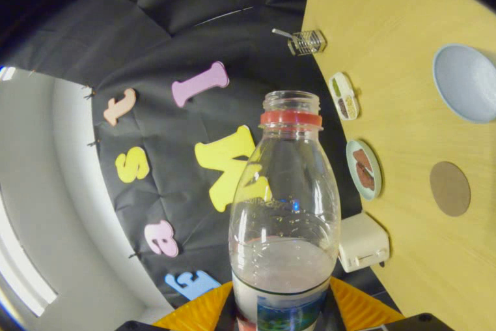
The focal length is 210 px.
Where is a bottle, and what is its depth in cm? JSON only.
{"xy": [286, 199], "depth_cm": 8.9}
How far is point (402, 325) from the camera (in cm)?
6.3
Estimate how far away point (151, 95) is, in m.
0.726
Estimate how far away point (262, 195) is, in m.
0.090
